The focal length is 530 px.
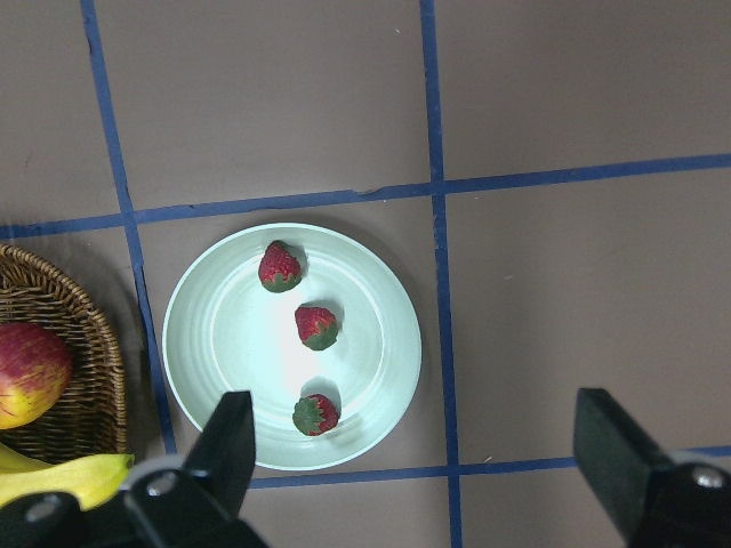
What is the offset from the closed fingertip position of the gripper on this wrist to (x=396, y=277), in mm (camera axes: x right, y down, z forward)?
(5, -35, 231)

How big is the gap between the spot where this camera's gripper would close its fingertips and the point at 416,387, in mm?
260

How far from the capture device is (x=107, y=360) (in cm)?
40.1

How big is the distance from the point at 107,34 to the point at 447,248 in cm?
29.1

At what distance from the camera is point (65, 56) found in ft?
1.263

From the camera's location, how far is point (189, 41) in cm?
38.0

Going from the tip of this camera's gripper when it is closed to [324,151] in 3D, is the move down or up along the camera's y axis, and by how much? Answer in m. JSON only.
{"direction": "up", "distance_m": 0.128}

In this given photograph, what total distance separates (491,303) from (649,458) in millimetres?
313

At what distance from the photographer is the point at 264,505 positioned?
0.467 metres

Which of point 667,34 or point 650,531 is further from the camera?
point 667,34

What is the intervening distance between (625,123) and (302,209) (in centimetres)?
24.4

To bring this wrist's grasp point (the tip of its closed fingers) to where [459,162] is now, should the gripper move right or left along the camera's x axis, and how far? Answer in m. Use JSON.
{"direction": "right", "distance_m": 0.051}

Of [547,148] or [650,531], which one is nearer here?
[650,531]

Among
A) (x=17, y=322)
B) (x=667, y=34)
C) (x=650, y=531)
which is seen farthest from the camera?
(x=17, y=322)

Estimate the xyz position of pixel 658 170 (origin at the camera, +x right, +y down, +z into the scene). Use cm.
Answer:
(20.9, -7.5, 39.2)

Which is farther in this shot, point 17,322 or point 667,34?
point 17,322

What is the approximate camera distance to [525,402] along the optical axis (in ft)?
1.435

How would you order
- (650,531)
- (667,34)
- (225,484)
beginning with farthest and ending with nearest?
(667,34) > (225,484) > (650,531)

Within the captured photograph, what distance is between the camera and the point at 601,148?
0.390 metres

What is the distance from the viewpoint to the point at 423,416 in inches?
17.44

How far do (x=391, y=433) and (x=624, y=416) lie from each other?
1.116 ft

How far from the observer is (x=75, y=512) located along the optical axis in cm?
9.5

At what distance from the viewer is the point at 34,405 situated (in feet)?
1.239

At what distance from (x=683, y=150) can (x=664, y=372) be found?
175 mm

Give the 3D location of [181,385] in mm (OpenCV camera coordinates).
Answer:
(-151, 88, 416)

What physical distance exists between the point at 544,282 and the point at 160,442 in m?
0.345

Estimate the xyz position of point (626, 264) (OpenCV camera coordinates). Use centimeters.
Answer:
(19.3, -0.6, 40.9)
